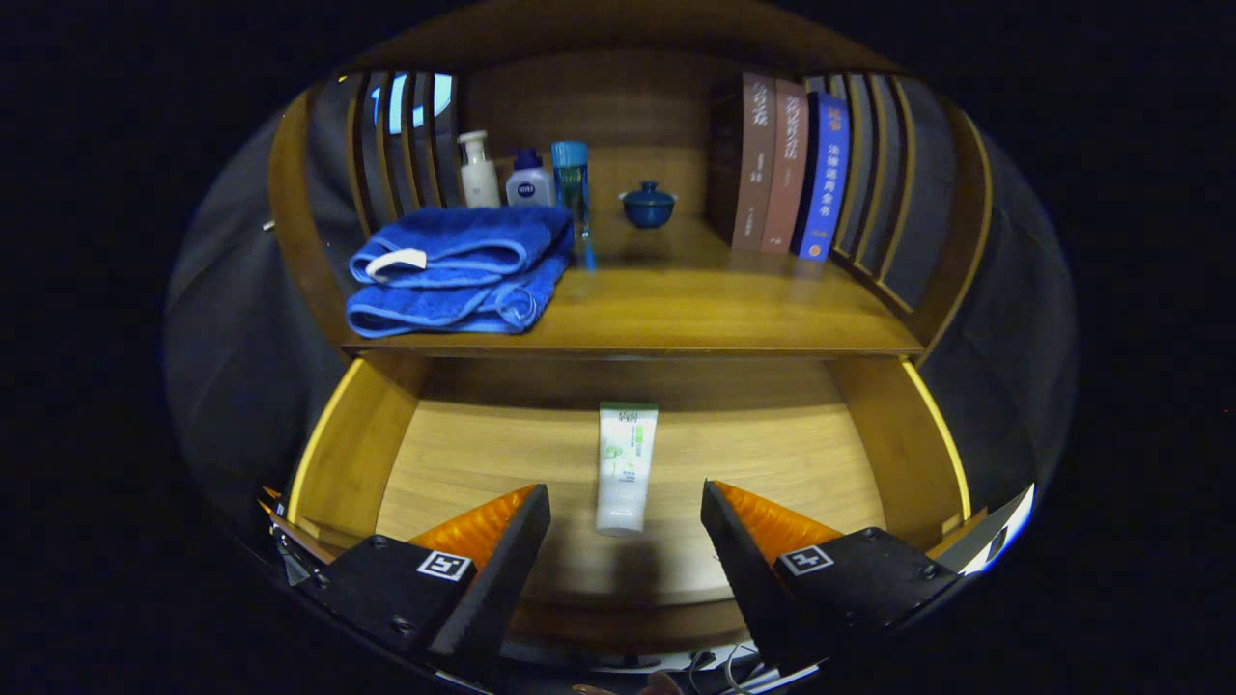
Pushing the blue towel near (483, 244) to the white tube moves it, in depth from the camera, farther
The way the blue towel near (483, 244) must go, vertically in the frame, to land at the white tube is down.
